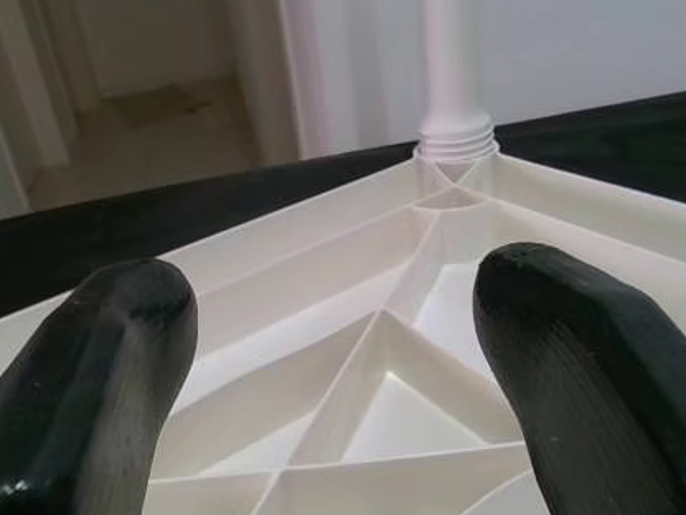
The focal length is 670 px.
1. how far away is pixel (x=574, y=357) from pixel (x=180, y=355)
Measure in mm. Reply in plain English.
The distance from pixel (x=180, y=355) to pixel (x=574, y=357) is 51 millimetres.
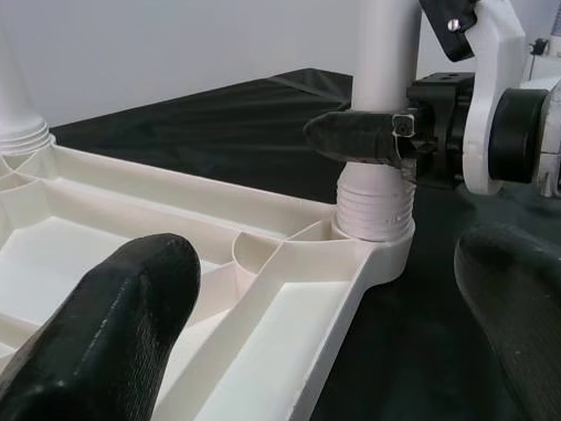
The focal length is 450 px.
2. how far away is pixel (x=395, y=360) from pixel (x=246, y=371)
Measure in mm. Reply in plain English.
The distance from pixel (x=246, y=371) to pixel (x=395, y=360) is 86 millimetres.
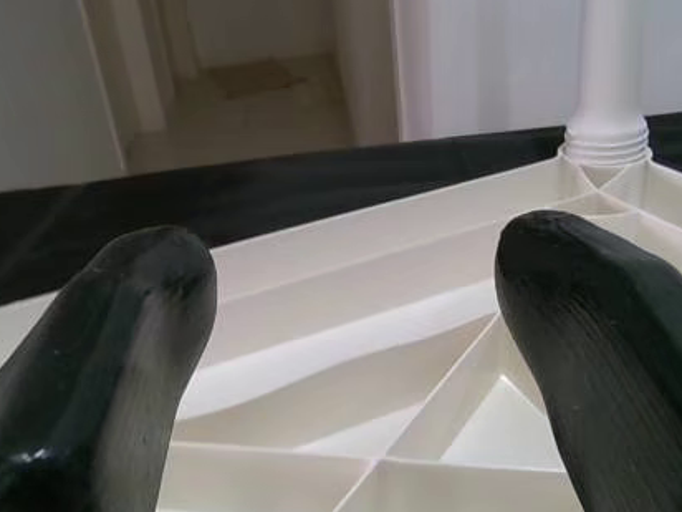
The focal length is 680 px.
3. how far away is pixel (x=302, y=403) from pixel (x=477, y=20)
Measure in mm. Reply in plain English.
The distance from pixel (x=477, y=20) to pixel (x=302, y=403) is 511 millimetres.
